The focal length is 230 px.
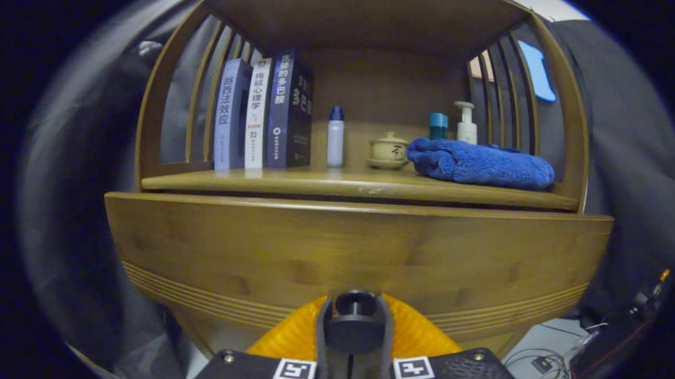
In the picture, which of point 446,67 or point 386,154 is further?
point 446,67

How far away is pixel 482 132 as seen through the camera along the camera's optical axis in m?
0.414

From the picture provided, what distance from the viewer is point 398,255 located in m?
0.133

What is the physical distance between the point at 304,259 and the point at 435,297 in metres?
0.097

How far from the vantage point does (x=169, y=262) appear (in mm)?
157

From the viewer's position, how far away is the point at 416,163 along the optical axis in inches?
12.67

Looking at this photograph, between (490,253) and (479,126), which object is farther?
(479,126)

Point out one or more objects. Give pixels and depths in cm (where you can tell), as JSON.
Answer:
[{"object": "small bottle", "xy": [335, 136], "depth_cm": 42.4}, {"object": "blue towel", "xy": [481, 161], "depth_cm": 20.8}, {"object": "drawer", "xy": [358, 254], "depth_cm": 13.6}, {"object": "dark round knob", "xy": [354, 323], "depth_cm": 9.7}, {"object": "countertop", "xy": [351, 182]}]

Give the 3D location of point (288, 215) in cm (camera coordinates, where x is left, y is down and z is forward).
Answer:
(3.0, 1.8, 13.9)

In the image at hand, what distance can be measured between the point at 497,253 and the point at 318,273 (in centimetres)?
12.5

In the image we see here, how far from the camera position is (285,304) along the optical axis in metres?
0.144

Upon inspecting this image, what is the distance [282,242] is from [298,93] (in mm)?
362

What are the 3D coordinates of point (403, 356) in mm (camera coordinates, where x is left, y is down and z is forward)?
(-24, 72, 62)

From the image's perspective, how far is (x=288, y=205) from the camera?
13.9 cm

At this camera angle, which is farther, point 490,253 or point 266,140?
point 266,140

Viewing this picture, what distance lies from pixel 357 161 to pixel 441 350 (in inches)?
19.08

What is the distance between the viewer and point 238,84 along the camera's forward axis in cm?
35.3

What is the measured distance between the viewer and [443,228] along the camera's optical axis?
12.8cm
